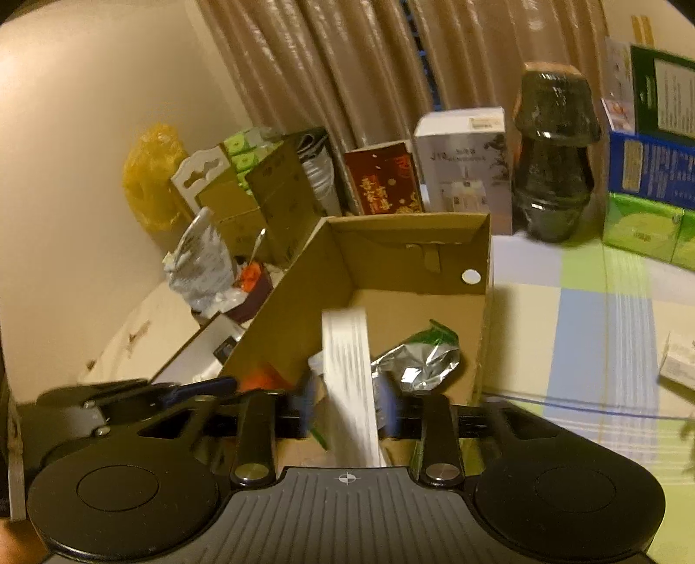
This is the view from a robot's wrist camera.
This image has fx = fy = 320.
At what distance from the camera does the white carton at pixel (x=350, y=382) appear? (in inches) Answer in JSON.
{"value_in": 4.9}
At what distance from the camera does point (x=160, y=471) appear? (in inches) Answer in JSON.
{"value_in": 2.0}
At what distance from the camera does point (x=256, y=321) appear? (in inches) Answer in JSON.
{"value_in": 12.2}
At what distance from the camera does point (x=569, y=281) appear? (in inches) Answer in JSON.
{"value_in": 14.4}
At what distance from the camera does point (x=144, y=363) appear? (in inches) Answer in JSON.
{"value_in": 38.3}
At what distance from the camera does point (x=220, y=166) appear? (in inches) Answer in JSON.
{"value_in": 50.2}
